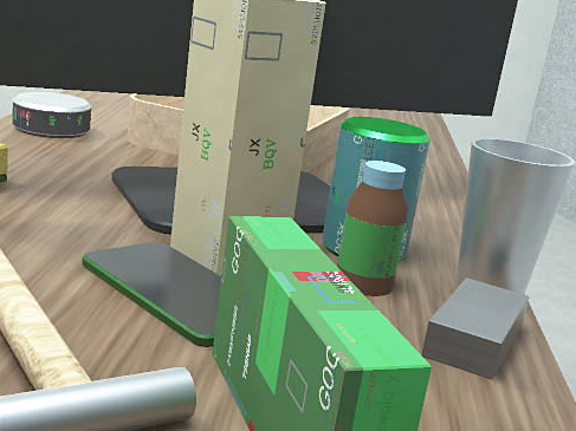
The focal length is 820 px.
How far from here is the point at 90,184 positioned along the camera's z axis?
2.540ft

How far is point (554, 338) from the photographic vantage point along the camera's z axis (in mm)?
2536

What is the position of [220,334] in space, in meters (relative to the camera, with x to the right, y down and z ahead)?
(-0.039, 0.069, 0.473)

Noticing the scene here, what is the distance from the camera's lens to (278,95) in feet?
1.918

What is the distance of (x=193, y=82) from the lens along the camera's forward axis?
602 mm

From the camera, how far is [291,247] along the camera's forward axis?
427 mm

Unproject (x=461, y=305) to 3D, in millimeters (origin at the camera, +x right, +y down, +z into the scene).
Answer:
(117, 61, 549)

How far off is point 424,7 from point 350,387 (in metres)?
0.556

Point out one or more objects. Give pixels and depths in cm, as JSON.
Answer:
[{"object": "box", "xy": [318, 384], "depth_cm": 33.2}, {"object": "block", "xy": [476, 327], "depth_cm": 51.7}]

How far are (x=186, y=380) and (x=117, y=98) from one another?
0.821 metres

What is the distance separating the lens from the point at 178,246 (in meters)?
0.640

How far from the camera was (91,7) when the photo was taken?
2.191ft

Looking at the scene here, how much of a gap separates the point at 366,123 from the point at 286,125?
97mm

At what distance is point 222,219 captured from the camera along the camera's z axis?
0.590 m
